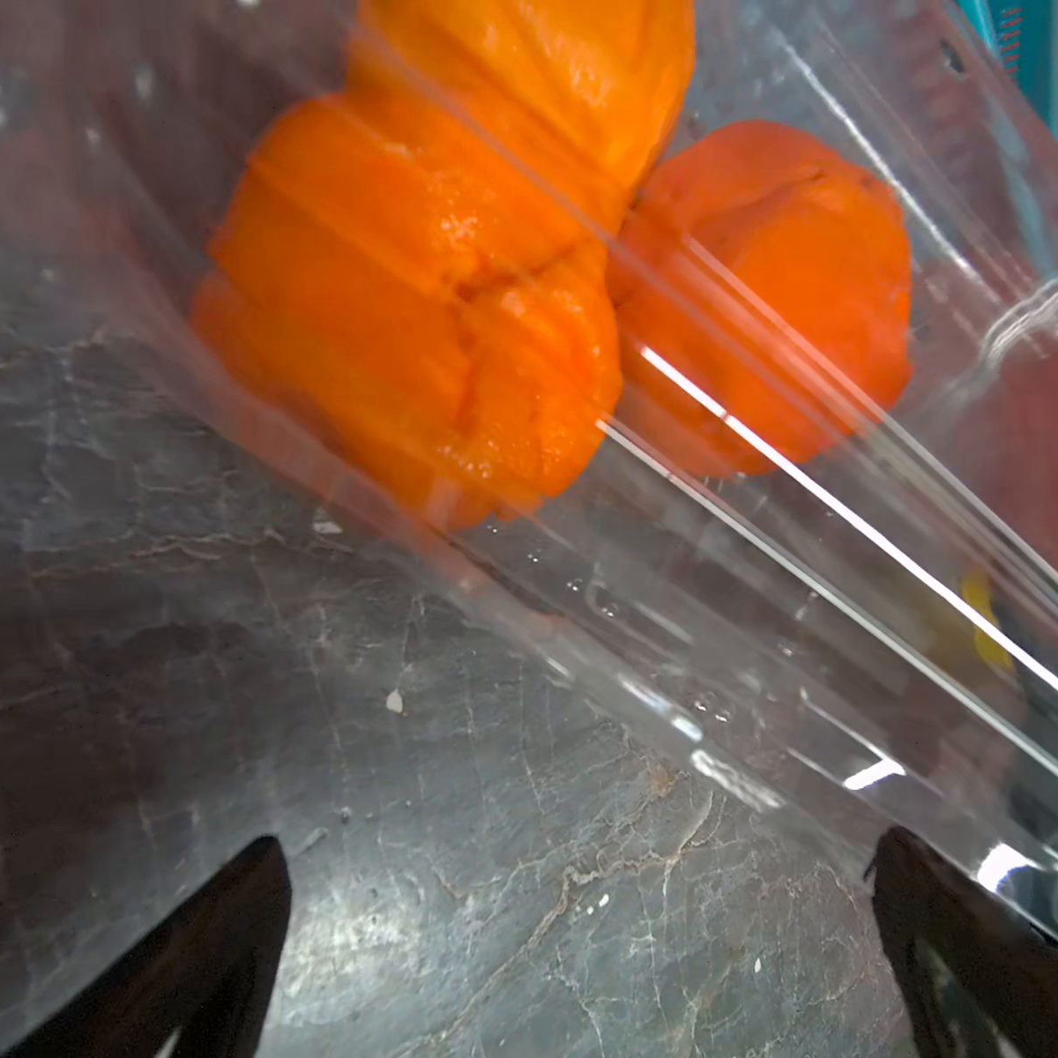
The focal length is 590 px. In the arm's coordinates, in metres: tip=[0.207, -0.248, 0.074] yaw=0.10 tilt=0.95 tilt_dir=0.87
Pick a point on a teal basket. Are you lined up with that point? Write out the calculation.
Teal basket: pixel (1027, 38)
Where the gripper would land if lowered vertically: (391, 779)
Gap right in the image ≈ 0.276 m
Gap up in the image ≈ 0.304 m
Image right, in the arm's axes = (cos(yaw), sin(yaw)) = (cos(0.10), sin(0.10)) = (0.995, 0.100)
Image up, in the arm's axes = (-sin(yaw), cos(yaw)) = (-0.100, 0.995)
Move = gap right * image right + gap up * image up = 0.276 * (0.995, 0.100) + 0.304 * (-0.100, 0.995) = (0.244, 0.330) m
New position = tip + move = (0.207, -0.248) + (0.244, 0.330) = (0.451, 0.082) m
Distance to move = sqrt(0.244^2 + 0.330^2) = 0.410 m
Lined up (within 0.02 m)? 0.410 >= 0.02, so no
